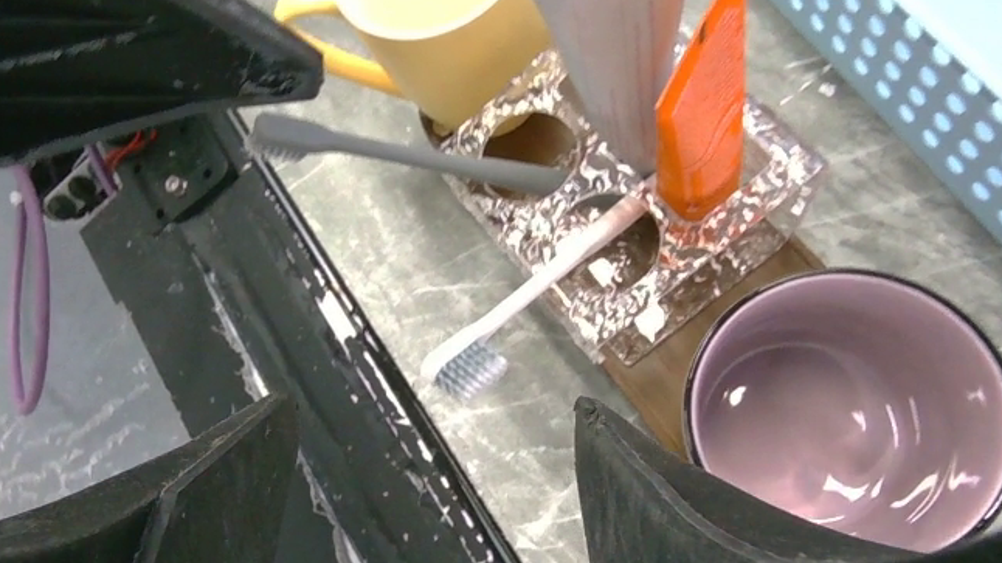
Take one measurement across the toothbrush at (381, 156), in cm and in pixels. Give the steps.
Actual size ≈ 10.8 cm
Edges: (251, 131), (554, 189)
Size in pixels = √((554 - 251)² + (189 - 131)²) = 309 px
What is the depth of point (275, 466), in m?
0.133
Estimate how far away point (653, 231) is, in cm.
23.5
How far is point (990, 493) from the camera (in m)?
0.181
